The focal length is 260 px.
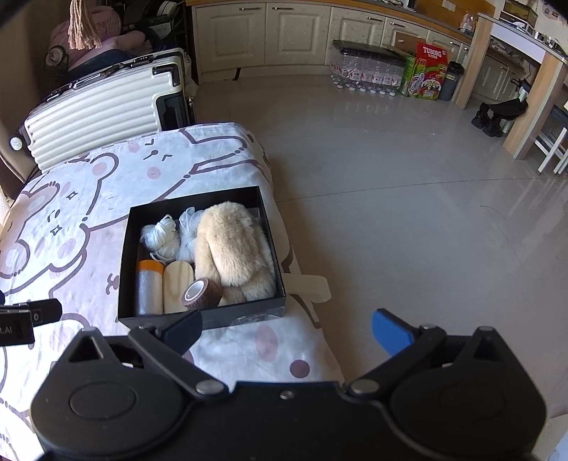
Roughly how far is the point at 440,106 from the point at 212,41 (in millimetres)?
1375

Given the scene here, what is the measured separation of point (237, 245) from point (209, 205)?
10.9 cm

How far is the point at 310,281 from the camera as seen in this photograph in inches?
15.81

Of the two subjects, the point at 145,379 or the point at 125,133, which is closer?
the point at 145,379

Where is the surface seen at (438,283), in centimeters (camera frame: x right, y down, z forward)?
(37.6, 9.2, 58.8)

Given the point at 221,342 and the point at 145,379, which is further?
the point at 221,342

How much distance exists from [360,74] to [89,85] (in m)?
1.23

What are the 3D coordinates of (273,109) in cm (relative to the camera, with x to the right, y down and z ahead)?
(-6.8, -58.8, 102.7)

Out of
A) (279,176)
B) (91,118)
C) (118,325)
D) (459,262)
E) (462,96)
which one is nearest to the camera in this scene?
(118,325)

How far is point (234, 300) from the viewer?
1.008 ft

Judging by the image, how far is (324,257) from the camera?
0.61 meters

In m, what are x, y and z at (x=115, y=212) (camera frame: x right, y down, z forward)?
(-0.332, -0.064, 0.425)

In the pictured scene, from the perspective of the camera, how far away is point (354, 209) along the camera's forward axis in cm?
70.4

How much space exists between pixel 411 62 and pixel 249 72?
913 millimetres

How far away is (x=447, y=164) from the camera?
900 millimetres

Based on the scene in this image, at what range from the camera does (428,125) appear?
3.555ft

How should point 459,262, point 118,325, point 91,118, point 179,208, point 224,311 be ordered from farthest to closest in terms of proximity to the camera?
1. point 459,262
2. point 91,118
3. point 179,208
4. point 118,325
5. point 224,311

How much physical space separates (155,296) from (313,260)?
1.234ft

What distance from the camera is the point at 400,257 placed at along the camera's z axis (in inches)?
24.55

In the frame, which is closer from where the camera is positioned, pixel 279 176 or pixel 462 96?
pixel 279 176

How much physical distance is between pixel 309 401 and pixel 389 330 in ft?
0.21

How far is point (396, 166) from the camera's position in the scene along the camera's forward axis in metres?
0.84

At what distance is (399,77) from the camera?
1155 millimetres
